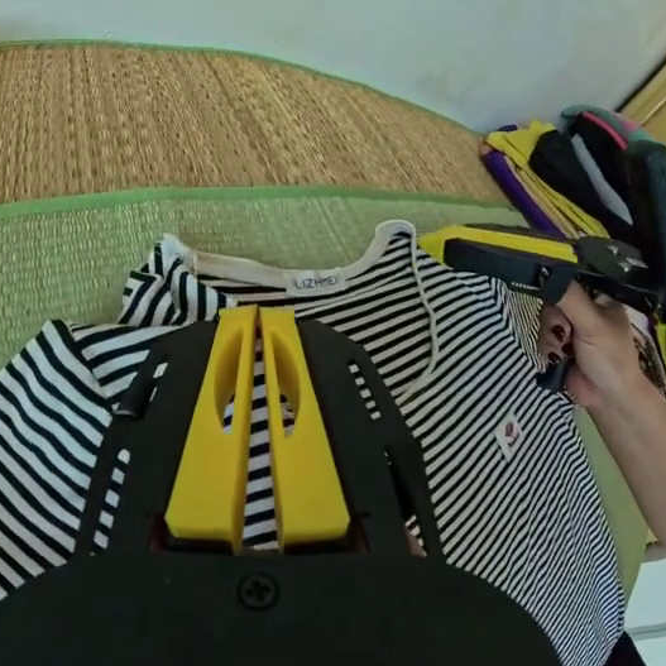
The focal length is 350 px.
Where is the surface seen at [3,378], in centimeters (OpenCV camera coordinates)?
(-20.7, 3.2, 16.0)

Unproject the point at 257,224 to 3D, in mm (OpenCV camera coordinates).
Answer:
(-75, -112, 346)

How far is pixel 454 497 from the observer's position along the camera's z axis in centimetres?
34.0

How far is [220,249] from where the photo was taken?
0.309 meters

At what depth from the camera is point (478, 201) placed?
0.731 meters

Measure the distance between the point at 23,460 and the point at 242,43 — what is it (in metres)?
0.686

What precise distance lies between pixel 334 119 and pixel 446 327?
1.289 feet

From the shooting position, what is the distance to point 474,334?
1.543 ft

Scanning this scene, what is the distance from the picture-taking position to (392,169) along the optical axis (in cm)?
56.8

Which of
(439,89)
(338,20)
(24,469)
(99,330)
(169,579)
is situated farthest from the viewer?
(439,89)

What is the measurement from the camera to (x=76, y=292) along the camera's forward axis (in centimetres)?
22.0

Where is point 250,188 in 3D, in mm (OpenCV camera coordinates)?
(-86, -159, 364)

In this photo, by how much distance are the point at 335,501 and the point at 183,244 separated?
274mm

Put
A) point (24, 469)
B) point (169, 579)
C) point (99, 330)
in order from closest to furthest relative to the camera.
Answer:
point (169, 579), point (24, 469), point (99, 330)

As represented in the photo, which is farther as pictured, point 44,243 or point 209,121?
point 209,121

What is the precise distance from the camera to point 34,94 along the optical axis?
0.255m

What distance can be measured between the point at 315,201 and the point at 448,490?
354mm

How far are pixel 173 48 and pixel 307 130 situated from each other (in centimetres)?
26.8

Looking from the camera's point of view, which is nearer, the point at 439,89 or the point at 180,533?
the point at 180,533

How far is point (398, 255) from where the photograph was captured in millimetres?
441

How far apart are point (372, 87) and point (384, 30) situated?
149mm

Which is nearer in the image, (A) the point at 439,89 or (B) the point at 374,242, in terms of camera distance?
(B) the point at 374,242

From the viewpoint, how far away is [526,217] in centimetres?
86.9
